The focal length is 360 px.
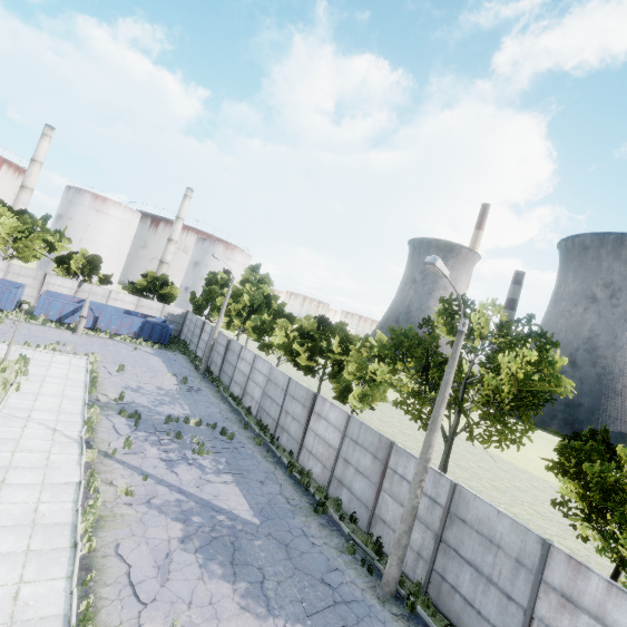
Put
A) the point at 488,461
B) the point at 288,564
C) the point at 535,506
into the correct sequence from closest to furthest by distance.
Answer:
1. the point at 288,564
2. the point at 535,506
3. the point at 488,461

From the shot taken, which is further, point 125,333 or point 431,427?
point 125,333

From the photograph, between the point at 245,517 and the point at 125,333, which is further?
the point at 125,333

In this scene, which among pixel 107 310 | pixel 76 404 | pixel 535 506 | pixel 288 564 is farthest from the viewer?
pixel 107 310

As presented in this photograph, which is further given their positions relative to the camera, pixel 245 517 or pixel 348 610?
pixel 245 517

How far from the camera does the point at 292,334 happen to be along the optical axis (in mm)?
30179

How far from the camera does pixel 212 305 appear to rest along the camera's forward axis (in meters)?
46.3

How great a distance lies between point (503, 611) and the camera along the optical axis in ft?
32.7

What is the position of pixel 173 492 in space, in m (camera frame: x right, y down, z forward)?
(-5.06, 6.44, 13.30)

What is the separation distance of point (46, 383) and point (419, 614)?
1994cm

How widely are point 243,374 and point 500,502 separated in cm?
1920

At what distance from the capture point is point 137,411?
1797cm

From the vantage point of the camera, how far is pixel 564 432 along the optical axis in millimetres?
67147

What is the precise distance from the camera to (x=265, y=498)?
1482 centimetres

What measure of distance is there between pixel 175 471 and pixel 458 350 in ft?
38.6

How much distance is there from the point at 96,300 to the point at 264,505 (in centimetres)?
3598

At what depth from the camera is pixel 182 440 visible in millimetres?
17483

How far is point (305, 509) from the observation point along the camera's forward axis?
14.9 metres

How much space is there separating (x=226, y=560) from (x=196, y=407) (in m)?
13.1

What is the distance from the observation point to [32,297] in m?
37.9

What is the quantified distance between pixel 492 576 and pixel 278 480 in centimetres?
916

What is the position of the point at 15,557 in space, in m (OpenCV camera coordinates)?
(-7.06, 5.75, 8.88)

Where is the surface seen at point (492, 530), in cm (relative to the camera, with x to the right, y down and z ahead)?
(529, 638, 1069)
